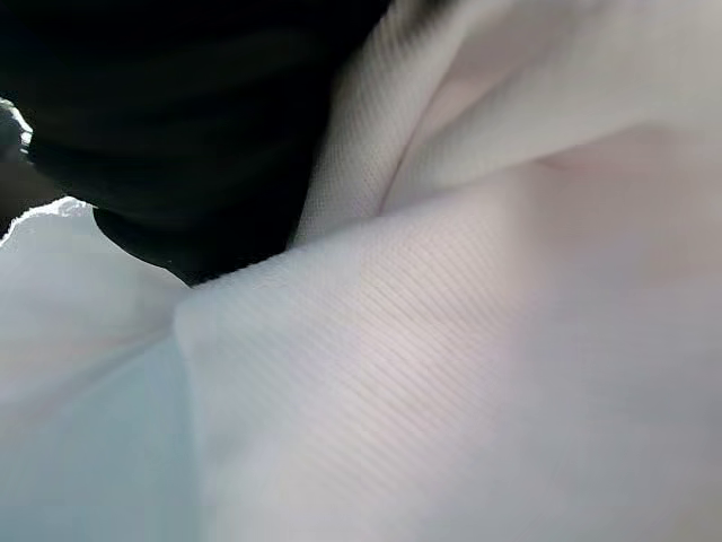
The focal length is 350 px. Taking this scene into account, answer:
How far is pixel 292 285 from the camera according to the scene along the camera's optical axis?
73mm

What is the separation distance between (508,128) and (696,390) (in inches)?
2.84

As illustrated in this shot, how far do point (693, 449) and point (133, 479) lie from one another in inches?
4.85

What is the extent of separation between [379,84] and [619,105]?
57mm

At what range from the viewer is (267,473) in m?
0.066

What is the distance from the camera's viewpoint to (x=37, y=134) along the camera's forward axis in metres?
0.065

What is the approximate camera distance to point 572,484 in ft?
0.236

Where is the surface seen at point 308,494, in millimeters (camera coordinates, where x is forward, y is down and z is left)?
(66, 38, 6)

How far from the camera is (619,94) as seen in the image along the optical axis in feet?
0.257

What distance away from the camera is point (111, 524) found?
81 mm

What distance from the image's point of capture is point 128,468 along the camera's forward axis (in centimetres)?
8.4

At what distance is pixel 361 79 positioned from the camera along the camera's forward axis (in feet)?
0.214

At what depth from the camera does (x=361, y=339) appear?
0.069 metres

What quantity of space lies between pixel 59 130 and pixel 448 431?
9.0 centimetres

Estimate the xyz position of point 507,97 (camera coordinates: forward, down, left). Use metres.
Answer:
(0.075, -0.040, -0.034)

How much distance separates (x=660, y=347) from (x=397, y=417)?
66mm

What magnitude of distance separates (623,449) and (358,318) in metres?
0.062

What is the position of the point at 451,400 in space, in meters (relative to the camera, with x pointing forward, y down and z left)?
(0.070, 0.022, -0.021)
